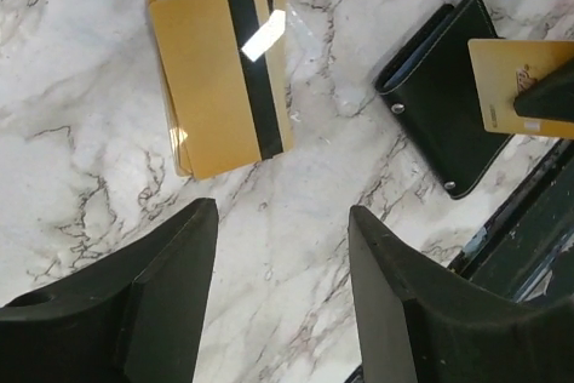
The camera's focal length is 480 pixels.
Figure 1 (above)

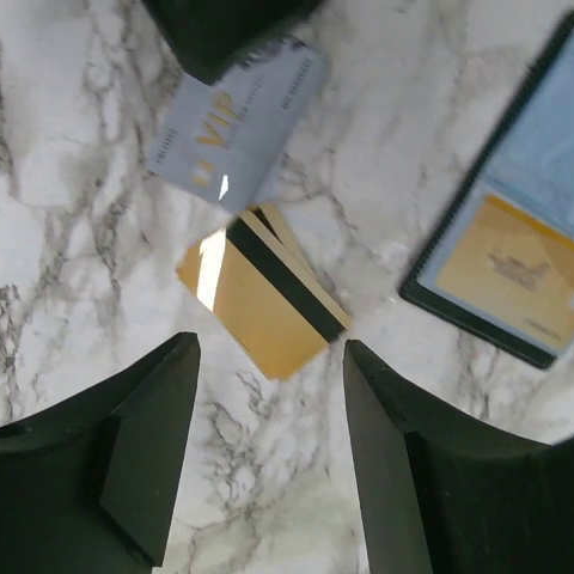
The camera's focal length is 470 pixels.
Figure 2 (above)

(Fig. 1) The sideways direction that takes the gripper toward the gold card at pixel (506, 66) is right.
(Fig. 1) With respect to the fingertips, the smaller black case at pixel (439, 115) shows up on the right side of the frame.
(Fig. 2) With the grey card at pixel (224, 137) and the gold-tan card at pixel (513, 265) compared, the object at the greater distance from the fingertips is the gold-tan card.
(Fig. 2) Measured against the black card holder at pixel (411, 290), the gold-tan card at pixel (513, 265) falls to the right in the image.
